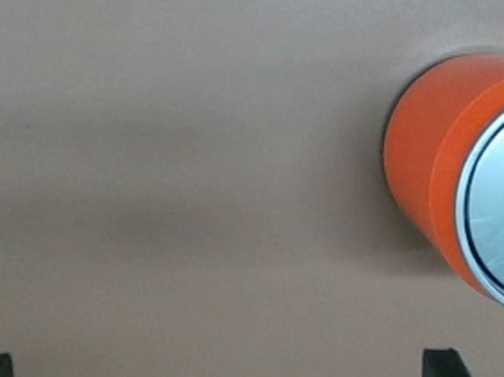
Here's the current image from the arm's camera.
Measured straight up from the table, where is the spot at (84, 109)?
0.0 cm
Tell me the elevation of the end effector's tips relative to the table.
48.4 cm
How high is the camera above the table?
63.9 cm
